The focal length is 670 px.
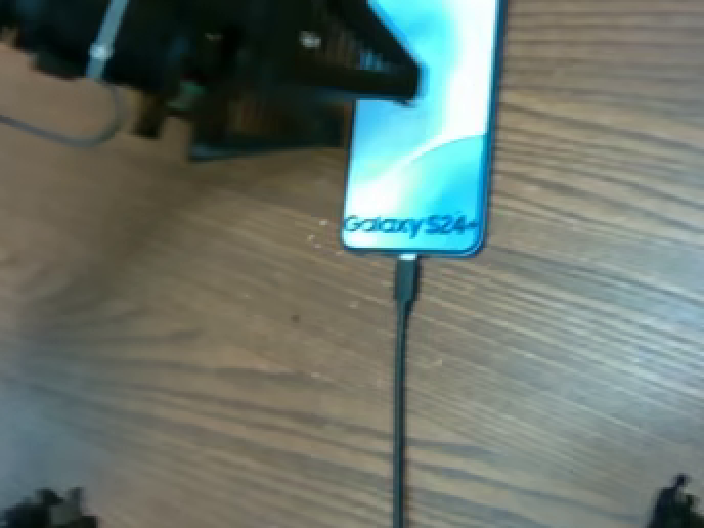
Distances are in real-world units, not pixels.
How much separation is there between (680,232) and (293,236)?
19.2 centimetres

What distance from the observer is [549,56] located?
31.2 centimetres

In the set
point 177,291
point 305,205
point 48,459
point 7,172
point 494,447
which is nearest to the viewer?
point 494,447

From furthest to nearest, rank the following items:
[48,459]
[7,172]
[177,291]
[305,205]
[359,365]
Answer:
[7,172]
[48,459]
[177,291]
[305,205]
[359,365]

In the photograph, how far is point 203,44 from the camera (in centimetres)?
25.2

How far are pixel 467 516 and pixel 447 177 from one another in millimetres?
158

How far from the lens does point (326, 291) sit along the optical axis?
350 millimetres

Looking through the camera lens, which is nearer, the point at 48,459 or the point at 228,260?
the point at 228,260

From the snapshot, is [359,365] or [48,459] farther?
[48,459]

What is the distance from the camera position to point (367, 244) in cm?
33.5

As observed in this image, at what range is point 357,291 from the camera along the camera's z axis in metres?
0.34

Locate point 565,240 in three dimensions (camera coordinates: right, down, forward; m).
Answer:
(0.096, -0.010, 0.295)

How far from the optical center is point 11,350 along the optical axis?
18.28 inches

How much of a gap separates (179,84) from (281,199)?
0.12m

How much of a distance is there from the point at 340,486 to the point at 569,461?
11.4 cm

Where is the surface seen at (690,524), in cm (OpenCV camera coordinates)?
(4.2, 3.2, 7.9)

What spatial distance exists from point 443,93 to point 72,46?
16.6 cm

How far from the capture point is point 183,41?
9.99 inches

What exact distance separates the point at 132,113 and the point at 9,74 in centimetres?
14.3

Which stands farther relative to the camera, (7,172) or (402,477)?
(7,172)

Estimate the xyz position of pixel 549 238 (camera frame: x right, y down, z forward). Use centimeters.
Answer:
(9.0, -1.1, 29.9)

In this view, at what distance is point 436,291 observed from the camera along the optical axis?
32.1 centimetres

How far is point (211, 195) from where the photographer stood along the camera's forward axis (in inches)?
15.64
